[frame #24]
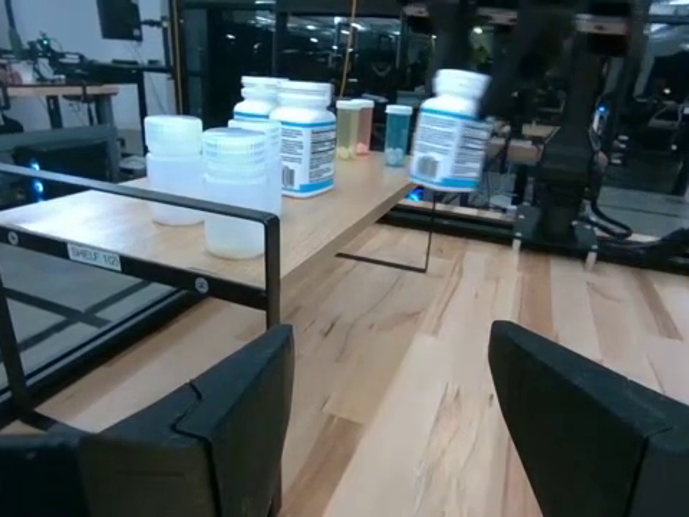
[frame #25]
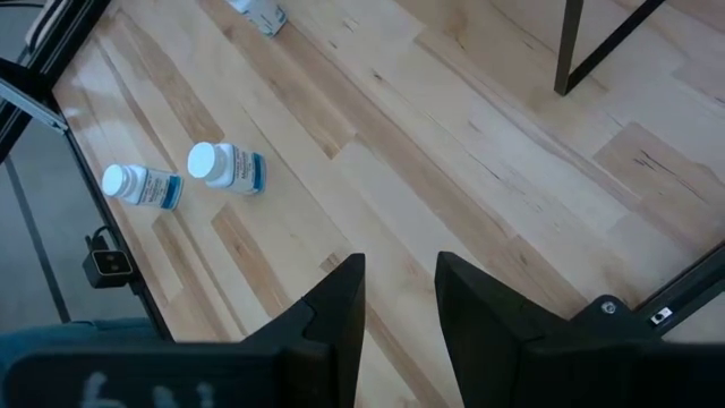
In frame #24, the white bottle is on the right.
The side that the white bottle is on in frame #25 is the left.
